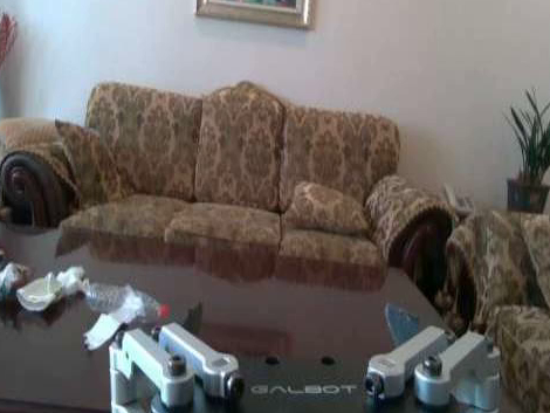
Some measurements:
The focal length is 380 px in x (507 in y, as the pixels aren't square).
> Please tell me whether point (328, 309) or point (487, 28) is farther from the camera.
point (487, 28)
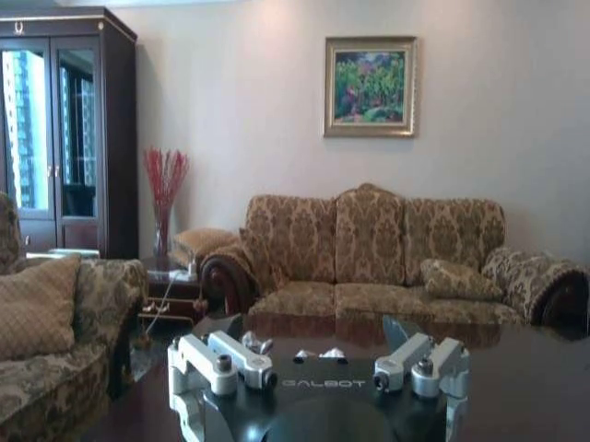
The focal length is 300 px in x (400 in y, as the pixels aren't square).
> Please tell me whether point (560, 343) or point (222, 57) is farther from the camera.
point (222, 57)
